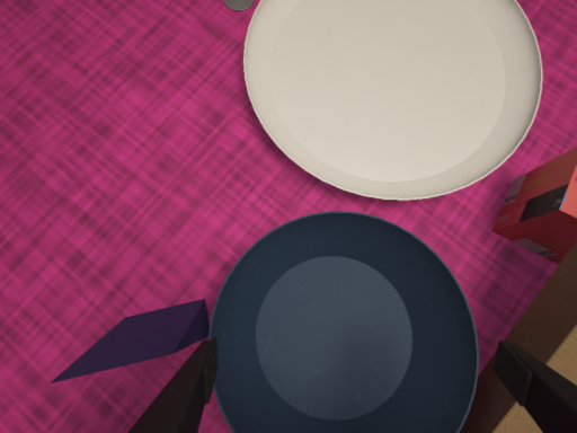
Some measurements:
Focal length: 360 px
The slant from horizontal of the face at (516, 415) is 25 degrees.
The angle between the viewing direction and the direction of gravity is 13 degrees.
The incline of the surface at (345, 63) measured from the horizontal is 0 degrees.
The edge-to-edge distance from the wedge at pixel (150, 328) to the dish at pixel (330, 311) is 0.008 metres.
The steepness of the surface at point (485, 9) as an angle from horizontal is 27 degrees.
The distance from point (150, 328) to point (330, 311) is 0.107 metres.
